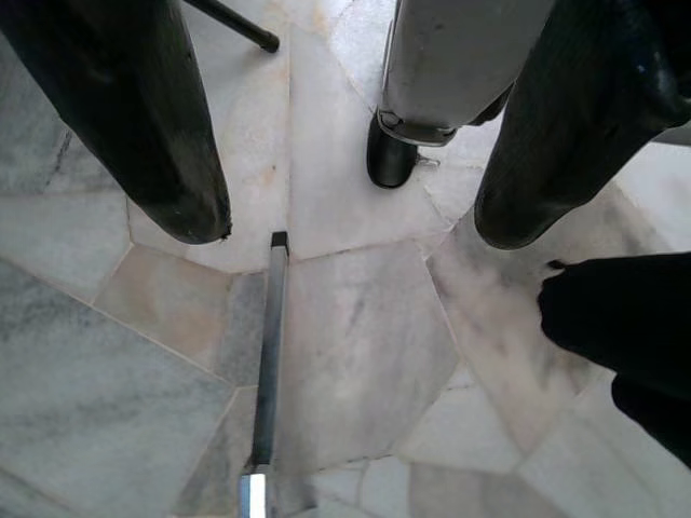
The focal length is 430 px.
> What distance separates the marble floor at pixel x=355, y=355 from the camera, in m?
0.632
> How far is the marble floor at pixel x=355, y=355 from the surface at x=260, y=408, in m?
0.259
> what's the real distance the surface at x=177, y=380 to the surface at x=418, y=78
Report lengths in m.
0.568
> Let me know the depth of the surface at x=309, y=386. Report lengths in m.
0.632
